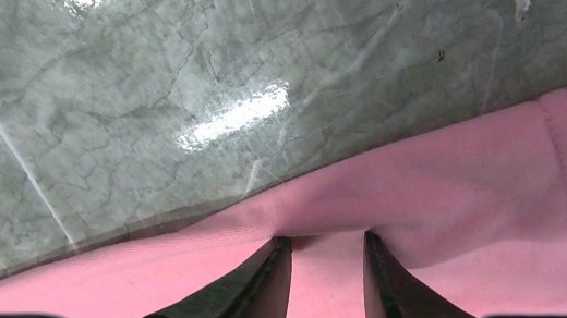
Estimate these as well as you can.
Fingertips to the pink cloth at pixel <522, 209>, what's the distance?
About 6.5 cm.
